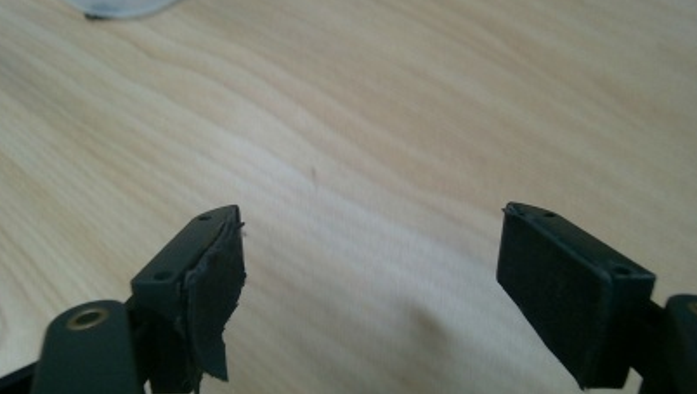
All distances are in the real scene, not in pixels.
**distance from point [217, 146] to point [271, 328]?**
8 centimeters

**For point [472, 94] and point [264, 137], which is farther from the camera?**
point [472, 94]

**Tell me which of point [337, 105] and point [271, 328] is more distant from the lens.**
point [337, 105]

